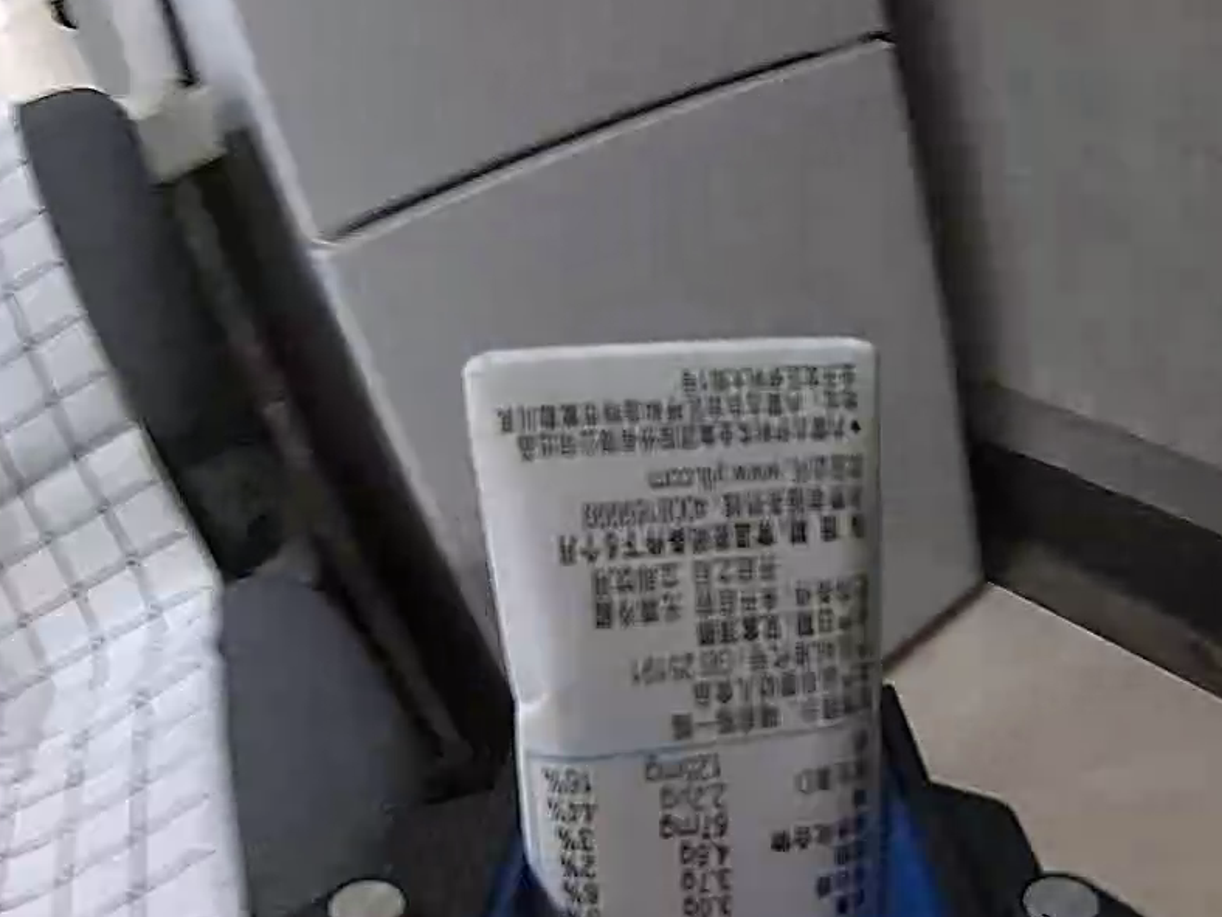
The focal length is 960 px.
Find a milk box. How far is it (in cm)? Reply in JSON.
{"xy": [695, 692], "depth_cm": 9.5}
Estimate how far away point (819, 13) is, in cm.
69.3
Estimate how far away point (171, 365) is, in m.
0.54
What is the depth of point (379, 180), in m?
0.55
